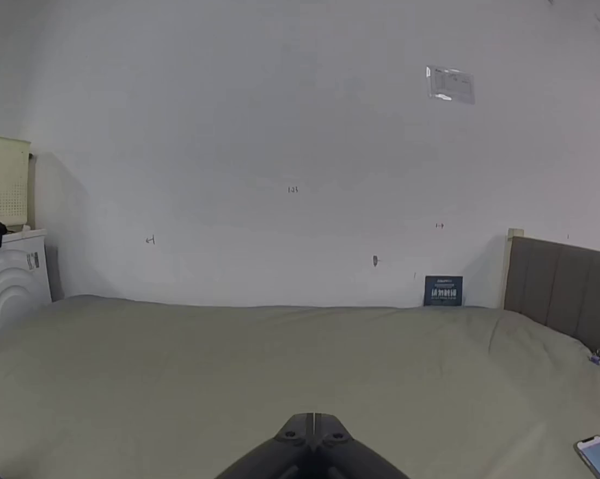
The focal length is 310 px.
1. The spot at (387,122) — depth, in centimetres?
119.0 centimetres
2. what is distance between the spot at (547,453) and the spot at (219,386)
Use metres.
0.638 metres
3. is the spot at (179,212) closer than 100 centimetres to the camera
No
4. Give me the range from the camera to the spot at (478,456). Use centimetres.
34.1 centimetres
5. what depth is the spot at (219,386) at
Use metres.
0.581 metres
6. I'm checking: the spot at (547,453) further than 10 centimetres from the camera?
Yes
